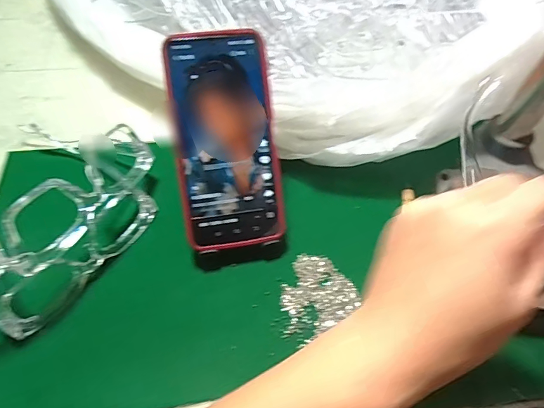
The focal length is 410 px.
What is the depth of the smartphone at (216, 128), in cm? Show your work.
Opposite edges: (211, 31), (239, 247)
Real size across the view ≈ 17.5 cm
Apparent size = √((239 - 211)² + (247 - 31)²) = 218 px
Depth = focal length · real size / apparent size = 410 · 17.5 / 218 = 32.9 cm
